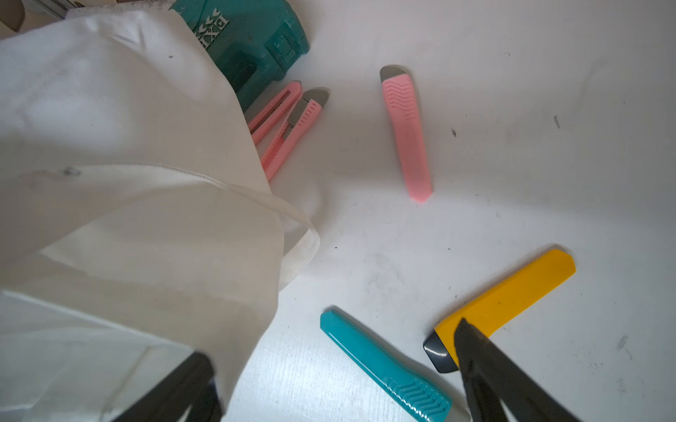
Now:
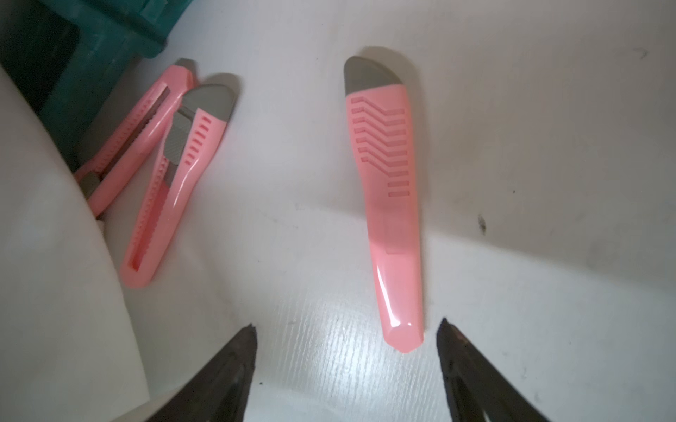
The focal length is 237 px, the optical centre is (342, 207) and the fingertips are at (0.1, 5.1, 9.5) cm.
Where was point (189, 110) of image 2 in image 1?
[303, 100]
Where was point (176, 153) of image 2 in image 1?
[295, 119]
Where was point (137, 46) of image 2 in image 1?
[277, 73]
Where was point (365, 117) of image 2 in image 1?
[392, 88]
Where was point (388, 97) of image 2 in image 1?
[402, 79]
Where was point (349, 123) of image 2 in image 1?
[384, 93]
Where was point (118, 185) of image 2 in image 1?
[259, 137]
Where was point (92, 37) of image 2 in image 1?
[264, 66]
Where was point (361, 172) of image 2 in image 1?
[391, 111]
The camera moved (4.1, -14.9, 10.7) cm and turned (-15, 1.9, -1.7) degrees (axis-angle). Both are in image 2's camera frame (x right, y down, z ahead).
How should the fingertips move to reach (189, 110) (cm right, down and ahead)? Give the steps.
In image 1: (303, 100)
Lens distortion: small, but non-square pixels can throw off triangulation
Depth ~ 15.1 cm
Right of the camera ~ -9.8 cm
Down from the camera ~ -5.8 cm
From the fingertips = (right, down, depth) - fingertips = (-9.8, -5.8, 15.1) - (0.1, 5.1, 9.5) = (-9.9, -10.9, 5.6) cm
Between the fingers? no
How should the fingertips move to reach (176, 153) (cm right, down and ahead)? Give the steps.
In image 1: (295, 119)
Lens distortion: small, but non-square pixels can throw off triangulation
Depth ~ 15.6 cm
Right of the camera ~ -10.9 cm
Down from the camera ~ -3.3 cm
From the fingertips = (right, down, depth) - fingertips = (-10.9, -3.3, 15.6) - (0.1, 5.1, 9.5) = (-11.0, -8.4, 6.1) cm
Between the fingers? no
